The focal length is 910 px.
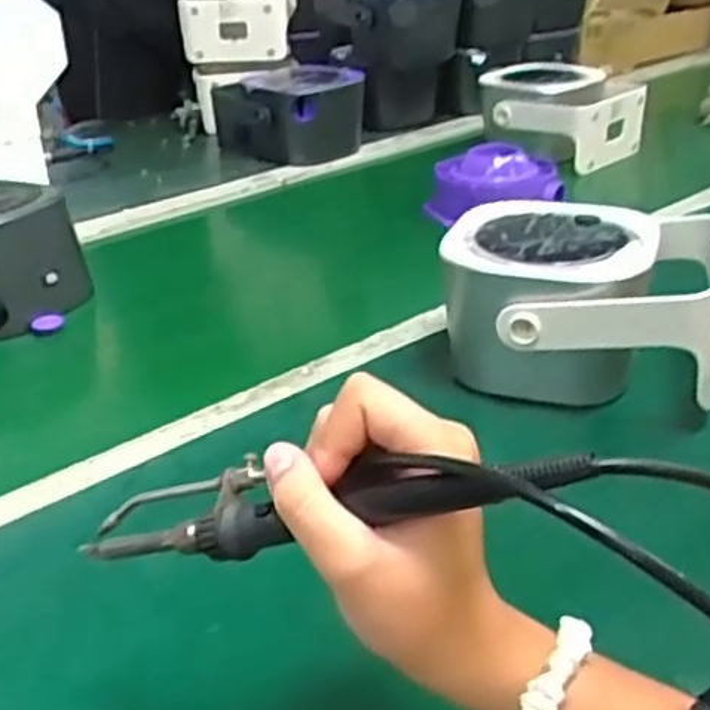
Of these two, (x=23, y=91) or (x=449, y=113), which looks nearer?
(x=23, y=91)

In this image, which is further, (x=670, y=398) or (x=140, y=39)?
(x=140, y=39)

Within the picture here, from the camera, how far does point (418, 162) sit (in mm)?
1219

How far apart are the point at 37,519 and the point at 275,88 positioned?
82.2 cm

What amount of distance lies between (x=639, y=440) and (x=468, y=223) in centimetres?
20.0

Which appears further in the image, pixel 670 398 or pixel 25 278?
pixel 25 278

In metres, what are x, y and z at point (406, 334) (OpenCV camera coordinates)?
(0.041, -0.016, 0.736)

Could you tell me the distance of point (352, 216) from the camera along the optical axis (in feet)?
4.235

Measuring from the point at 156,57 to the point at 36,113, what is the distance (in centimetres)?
57.7

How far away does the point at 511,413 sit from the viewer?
674 mm

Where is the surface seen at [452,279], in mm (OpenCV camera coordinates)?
(68, -52, 631)

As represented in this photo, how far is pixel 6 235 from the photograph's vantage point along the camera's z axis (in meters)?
0.767

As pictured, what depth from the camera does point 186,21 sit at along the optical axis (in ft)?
4.388

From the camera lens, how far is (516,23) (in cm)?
142.5

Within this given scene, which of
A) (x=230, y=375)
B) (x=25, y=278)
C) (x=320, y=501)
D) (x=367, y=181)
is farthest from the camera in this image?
(x=230, y=375)

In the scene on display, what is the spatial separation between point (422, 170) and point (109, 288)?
0.496 meters

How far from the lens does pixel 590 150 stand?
1174mm

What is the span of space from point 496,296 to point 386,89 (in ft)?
2.801

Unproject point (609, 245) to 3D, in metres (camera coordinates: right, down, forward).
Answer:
(0.172, -0.074, 0.613)

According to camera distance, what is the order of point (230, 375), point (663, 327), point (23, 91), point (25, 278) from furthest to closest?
point (230, 375) > point (23, 91) > point (25, 278) > point (663, 327)

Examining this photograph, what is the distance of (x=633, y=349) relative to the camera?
0.591 m

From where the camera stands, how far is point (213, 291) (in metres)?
1.381

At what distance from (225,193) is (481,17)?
51.4 centimetres
